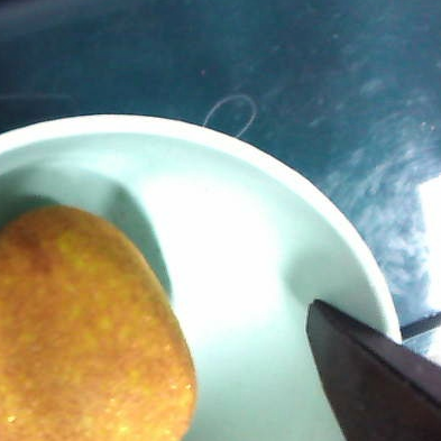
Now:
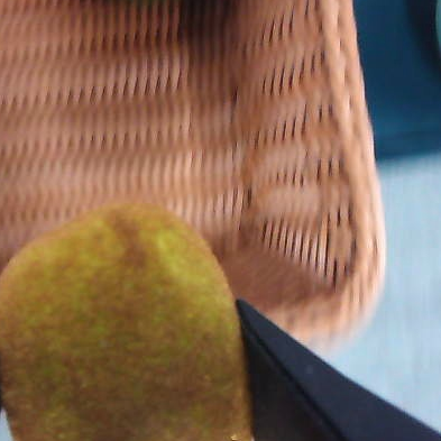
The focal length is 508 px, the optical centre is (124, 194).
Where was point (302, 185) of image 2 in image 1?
out of view
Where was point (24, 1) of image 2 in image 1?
out of view
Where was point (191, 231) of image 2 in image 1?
moved
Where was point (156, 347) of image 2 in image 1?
moved
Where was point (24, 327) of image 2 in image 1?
moved
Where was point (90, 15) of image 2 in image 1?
out of view
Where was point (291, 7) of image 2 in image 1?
out of view
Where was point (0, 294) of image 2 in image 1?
moved
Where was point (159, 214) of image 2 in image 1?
moved
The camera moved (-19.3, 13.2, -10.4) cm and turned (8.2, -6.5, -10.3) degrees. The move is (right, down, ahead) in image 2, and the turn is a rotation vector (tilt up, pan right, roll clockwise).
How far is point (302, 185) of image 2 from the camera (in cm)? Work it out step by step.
In image 1: out of view, so can't triangulate
Depth ≈ 21.5 cm
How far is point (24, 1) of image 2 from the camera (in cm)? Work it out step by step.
In image 1: out of view, so can't triangulate
Depth ≈ 24.6 cm
